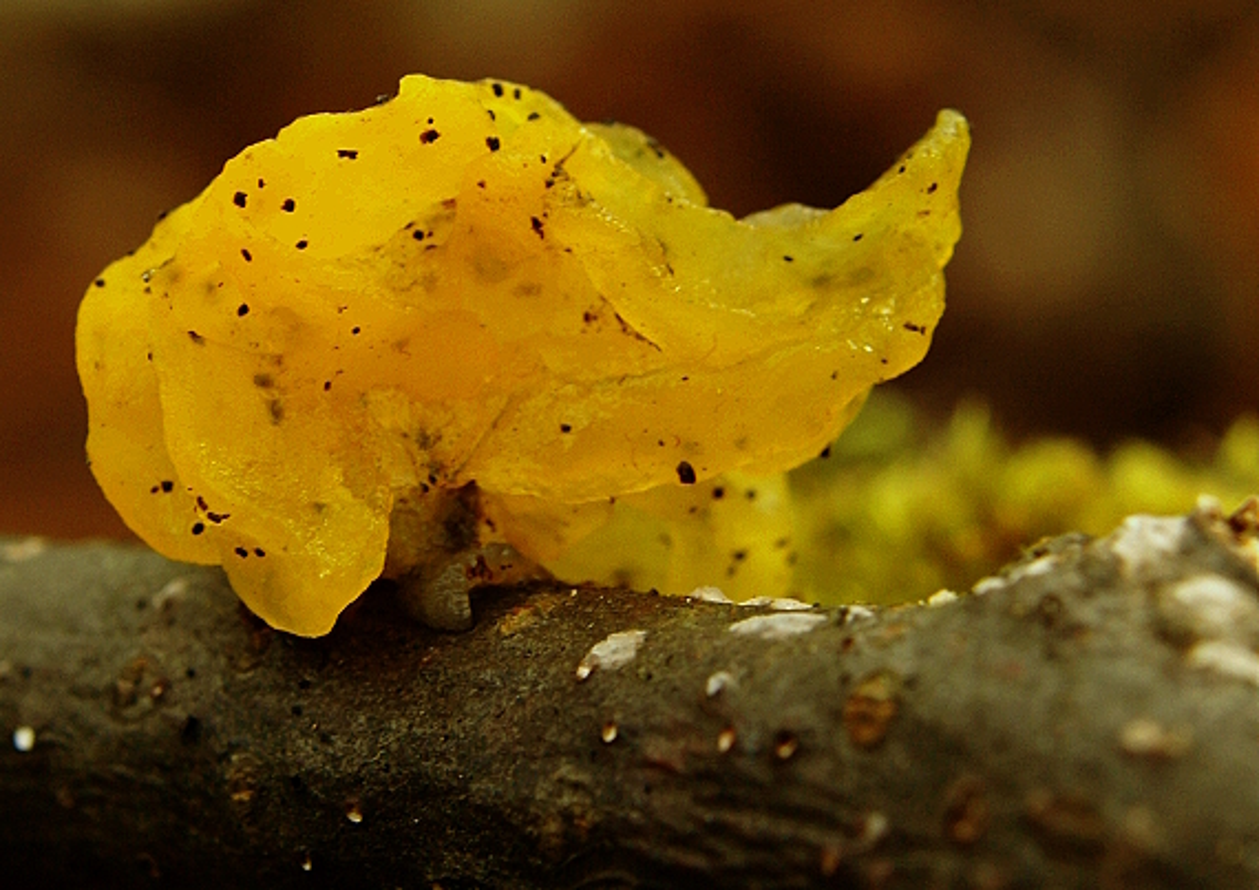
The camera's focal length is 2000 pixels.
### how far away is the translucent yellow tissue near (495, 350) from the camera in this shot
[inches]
3.8 inches

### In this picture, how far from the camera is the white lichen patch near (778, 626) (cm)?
8.6 centimetres

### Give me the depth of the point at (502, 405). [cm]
9.8 centimetres

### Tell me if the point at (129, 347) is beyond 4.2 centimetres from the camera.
Yep

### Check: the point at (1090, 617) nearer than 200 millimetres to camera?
Yep

